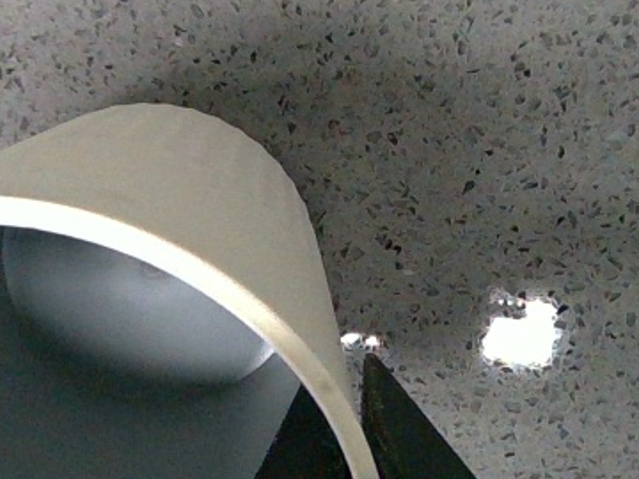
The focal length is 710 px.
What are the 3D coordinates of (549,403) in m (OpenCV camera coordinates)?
(0.052, 0.038, 0.167)

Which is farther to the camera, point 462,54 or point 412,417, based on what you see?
point 462,54

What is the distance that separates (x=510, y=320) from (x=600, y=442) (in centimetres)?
3.5

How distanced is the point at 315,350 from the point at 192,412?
10.0 centimetres

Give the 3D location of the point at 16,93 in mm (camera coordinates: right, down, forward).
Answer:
(-74, -36, 167)

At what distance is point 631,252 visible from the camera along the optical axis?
159mm

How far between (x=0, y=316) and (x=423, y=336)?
0.10m

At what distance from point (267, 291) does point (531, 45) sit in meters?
0.11

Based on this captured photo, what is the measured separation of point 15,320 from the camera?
0.16 metres

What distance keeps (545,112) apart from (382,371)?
3.41 inches

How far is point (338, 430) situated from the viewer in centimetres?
7.3

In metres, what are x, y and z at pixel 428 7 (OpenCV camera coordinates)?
(0.024, -0.051, 0.154)

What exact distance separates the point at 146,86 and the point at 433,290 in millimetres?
82

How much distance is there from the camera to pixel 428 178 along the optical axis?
0.527 feet

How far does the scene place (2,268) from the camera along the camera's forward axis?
6.16 inches

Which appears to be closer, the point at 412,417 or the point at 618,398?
the point at 412,417

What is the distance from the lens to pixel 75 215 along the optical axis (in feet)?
0.21

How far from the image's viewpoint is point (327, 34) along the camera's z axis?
0.16 metres

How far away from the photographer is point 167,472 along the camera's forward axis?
142mm

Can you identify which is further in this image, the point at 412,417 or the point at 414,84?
the point at 414,84

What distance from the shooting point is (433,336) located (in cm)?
16.7
